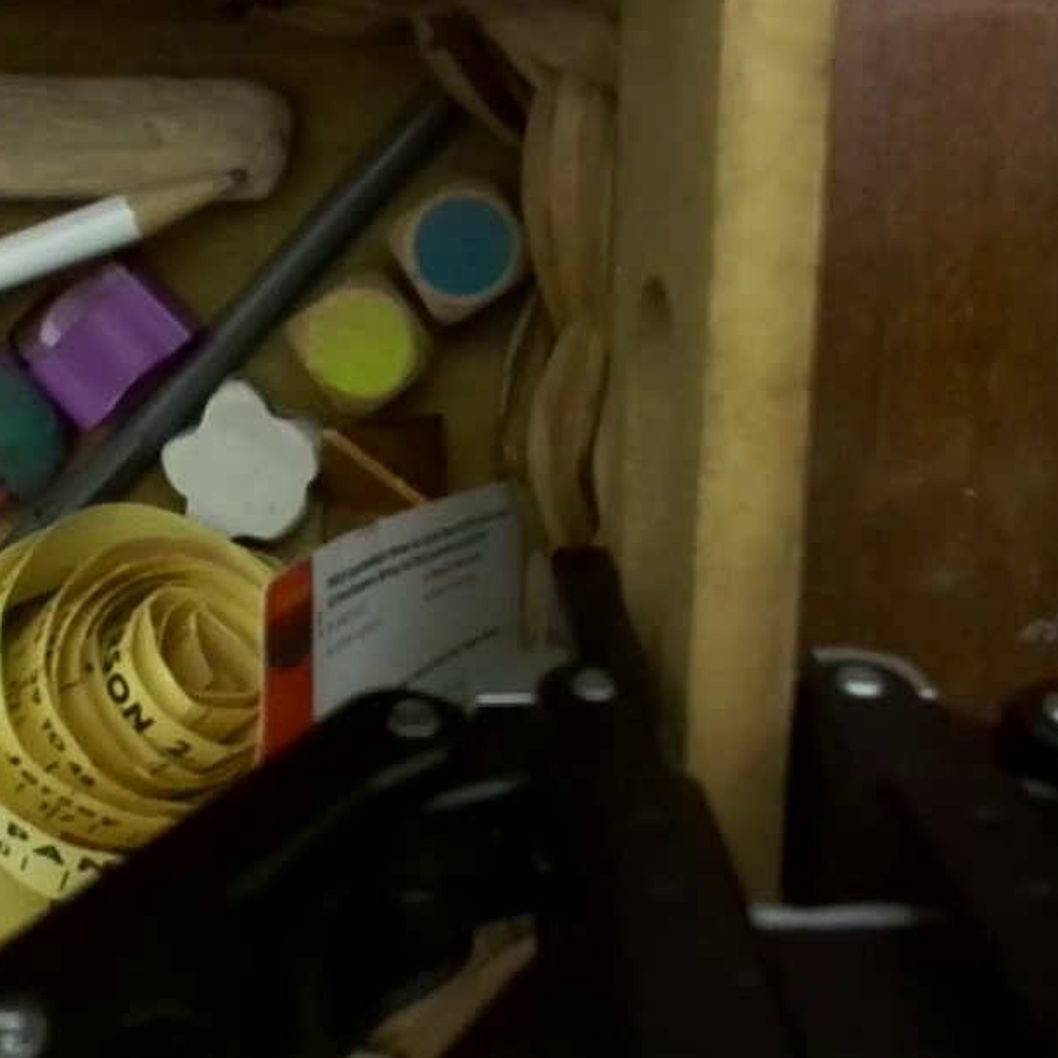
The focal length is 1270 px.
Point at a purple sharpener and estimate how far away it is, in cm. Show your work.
Pixel: (109, 327)
Opposite edges: (43, 389), (154, 285)
Span in pixels = √((154 - 43)² + (389 - 285)²) = 152 px
True span ≈ 2.6 cm
Depth = focal length × true span / span in pixels = 1270 × 2.6 / 152 = 21.7 cm
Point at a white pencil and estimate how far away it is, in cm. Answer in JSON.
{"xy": [109, 223], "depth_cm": 20.8}
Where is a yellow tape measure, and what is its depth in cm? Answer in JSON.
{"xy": [101, 635], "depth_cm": 19.7}
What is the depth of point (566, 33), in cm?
16.9
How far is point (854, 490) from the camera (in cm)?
24.7
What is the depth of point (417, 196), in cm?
22.0
